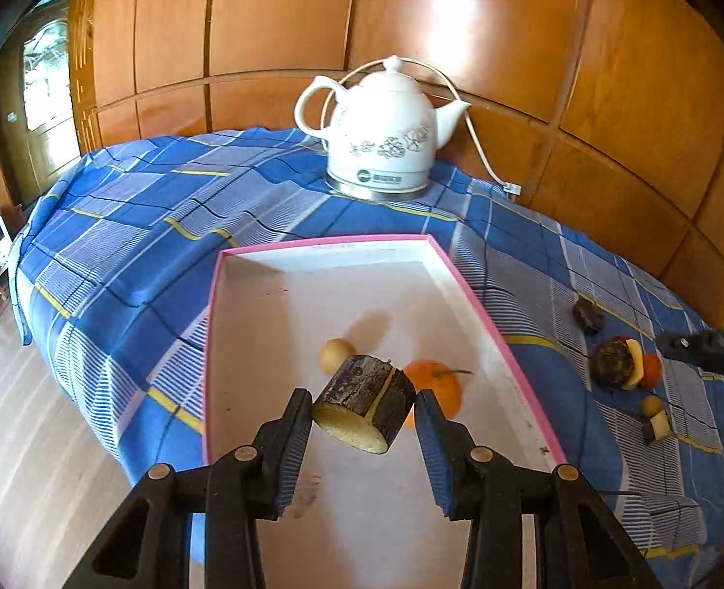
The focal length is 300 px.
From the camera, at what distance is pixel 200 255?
244mm

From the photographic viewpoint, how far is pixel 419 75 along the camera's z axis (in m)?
0.418

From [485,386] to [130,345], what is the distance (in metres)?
0.258

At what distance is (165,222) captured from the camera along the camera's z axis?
283 mm

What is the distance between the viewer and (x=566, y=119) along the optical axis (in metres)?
0.358

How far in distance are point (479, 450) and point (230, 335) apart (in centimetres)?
18.2

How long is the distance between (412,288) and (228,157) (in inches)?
17.63

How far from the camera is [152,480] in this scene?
55 millimetres

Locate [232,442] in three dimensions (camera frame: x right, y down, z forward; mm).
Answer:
(-75, 84, 146)

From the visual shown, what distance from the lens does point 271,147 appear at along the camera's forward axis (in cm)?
52.2

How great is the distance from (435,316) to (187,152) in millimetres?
606

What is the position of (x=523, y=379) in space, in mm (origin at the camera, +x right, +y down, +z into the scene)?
(104, 53, 167)

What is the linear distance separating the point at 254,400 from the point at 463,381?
0.141m

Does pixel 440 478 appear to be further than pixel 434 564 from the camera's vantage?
No

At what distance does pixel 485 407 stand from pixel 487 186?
0.444 m

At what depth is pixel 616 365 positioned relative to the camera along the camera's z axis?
0.649ft

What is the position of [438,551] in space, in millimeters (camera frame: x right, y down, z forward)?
(41, 136, 112)

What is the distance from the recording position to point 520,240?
35.9 centimetres

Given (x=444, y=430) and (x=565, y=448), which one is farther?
(x=565, y=448)

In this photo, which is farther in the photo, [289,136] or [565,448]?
[289,136]

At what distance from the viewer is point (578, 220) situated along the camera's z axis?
458 mm

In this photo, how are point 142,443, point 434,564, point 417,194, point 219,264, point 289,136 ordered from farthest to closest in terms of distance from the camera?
point 289,136 → point 417,194 → point 219,264 → point 142,443 → point 434,564

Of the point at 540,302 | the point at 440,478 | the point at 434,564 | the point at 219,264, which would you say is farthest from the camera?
the point at 540,302
